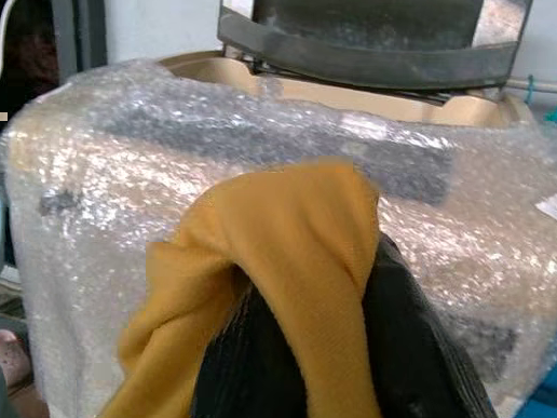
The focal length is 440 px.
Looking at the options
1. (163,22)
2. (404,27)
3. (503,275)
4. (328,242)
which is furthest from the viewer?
(163,22)

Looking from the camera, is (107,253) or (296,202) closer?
(296,202)

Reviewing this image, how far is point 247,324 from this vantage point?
65mm

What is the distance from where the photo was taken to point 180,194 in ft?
1.093

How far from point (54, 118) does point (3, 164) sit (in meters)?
0.077

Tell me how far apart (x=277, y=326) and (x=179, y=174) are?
28.4 cm

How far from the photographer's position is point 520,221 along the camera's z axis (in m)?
0.277

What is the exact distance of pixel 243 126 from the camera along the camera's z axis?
361 mm

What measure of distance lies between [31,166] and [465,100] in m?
0.504

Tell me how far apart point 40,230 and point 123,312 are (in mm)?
107

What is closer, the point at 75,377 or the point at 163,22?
the point at 75,377

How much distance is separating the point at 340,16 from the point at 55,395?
1.900ft

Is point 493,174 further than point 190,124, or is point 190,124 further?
point 190,124

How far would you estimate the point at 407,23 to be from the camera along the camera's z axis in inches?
22.79

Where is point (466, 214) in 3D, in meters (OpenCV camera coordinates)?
(0.122, 0.004, 0.281)

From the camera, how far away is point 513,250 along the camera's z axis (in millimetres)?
279

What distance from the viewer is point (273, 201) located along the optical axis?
0.072 metres

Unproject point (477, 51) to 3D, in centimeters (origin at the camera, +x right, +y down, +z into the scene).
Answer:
(25.4, -20.0, 55.5)

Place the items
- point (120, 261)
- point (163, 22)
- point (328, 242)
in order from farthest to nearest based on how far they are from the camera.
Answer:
point (163, 22) > point (120, 261) > point (328, 242)

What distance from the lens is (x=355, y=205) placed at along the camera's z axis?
0.074 m

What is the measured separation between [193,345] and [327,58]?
592 millimetres

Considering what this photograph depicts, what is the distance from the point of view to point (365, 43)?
600 mm

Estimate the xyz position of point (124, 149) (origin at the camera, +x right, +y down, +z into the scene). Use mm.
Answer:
(-120, -46, 345)
